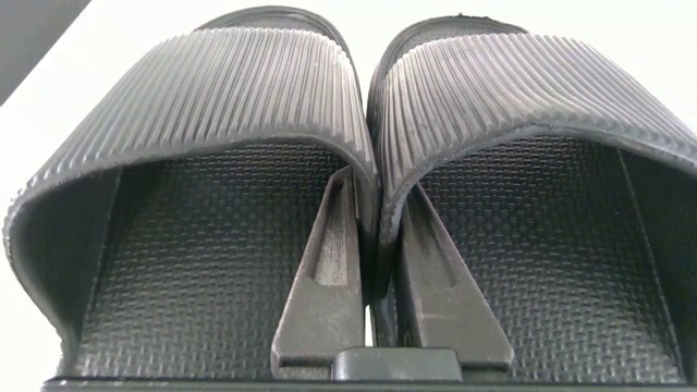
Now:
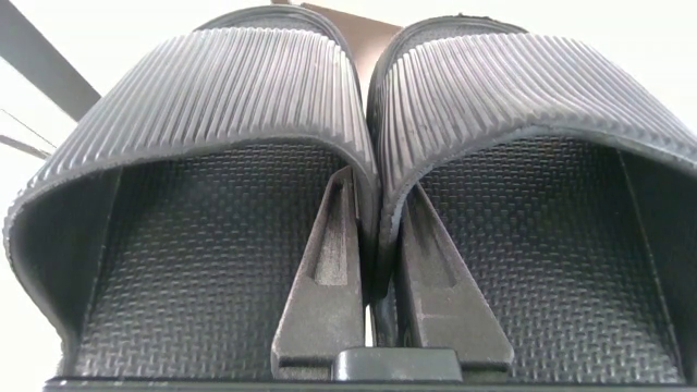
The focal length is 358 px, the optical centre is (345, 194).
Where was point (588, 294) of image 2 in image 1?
moved
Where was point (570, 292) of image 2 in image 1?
moved
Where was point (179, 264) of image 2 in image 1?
moved
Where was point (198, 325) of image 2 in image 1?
moved
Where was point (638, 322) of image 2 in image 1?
moved
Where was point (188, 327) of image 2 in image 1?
moved
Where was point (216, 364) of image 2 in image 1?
moved
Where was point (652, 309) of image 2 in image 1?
moved
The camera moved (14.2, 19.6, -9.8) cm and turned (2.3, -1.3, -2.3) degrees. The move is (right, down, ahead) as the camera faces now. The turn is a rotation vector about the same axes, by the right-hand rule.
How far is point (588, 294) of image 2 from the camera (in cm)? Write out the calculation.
Match in image 1: it moved, so can't triangulate
Depth ≈ 11.8 cm
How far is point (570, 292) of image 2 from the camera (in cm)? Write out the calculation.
Match in image 1: it moved, so can't triangulate
Depth ≈ 11.8 cm
